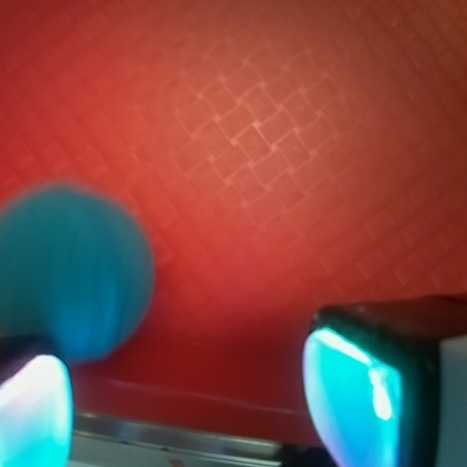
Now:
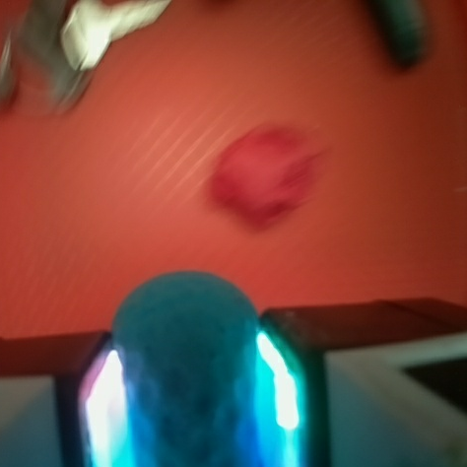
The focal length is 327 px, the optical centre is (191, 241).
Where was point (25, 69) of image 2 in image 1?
out of view
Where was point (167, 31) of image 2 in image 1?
out of view
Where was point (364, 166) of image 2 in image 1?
out of view
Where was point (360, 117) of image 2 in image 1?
out of view
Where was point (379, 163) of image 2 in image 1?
out of view
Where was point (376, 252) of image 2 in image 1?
out of view
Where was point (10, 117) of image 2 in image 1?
out of view
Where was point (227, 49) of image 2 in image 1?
out of view
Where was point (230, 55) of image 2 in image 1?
out of view
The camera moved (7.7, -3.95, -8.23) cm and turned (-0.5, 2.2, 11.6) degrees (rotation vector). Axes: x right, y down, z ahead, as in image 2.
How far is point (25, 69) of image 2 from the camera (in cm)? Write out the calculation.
Same point in image 1: out of view, so can't triangulate
Estimated depth ≈ 17.3 cm
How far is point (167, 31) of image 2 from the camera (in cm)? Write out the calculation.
Same point in image 1: out of view, so can't triangulate
Estimated depth ≈ 17.2 cm
